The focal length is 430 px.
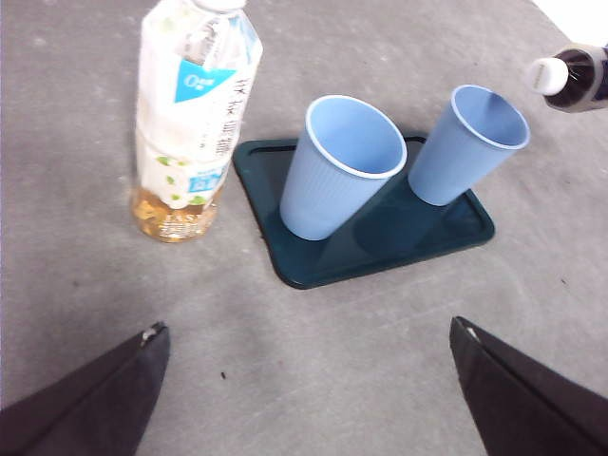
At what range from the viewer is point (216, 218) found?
37.5cm

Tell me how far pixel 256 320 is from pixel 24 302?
0.16 meters

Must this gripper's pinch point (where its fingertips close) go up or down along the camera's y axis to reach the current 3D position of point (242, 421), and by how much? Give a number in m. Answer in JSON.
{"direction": "down", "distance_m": 0.101}

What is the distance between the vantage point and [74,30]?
0.44 metres

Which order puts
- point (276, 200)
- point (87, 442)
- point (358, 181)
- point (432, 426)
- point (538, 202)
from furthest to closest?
point (538, 202) > point (276, 200) > point (432, 426) > point (358, 181) > point (87, 442)

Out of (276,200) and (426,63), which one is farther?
(426,63)

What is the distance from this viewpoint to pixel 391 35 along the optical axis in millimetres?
662

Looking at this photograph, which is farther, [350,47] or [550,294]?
[350,47]

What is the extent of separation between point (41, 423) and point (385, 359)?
1.015 ft

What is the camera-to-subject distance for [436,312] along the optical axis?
0.40 metres

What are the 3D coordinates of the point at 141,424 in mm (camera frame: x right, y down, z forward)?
(-42, 48, 107)

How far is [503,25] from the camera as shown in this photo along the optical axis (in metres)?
0.84

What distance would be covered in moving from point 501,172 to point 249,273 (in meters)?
0.38

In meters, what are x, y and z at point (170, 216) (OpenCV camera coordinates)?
(-0.103, -0.009, 0.316)

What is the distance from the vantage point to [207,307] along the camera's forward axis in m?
0.33

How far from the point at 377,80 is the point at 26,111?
0.41 metres

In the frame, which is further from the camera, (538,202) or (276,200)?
(538,202)

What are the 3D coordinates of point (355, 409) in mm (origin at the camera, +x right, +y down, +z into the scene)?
(33, 136, 324)

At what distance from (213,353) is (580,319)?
0.39m

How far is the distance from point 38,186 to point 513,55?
771 millimetres

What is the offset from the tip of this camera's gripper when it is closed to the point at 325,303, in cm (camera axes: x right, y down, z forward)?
(1.1, 3.4, 24.2)

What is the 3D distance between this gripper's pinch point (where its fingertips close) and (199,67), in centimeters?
15.7

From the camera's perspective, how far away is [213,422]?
287 millimetres

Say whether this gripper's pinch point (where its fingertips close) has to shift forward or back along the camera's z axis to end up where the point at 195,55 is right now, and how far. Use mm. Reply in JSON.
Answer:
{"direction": "forward", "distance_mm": 95}

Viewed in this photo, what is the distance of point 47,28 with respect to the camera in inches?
16.81

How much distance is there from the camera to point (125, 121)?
0.40 meters

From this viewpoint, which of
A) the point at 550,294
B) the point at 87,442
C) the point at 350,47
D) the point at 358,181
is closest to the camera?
the point at 87,442
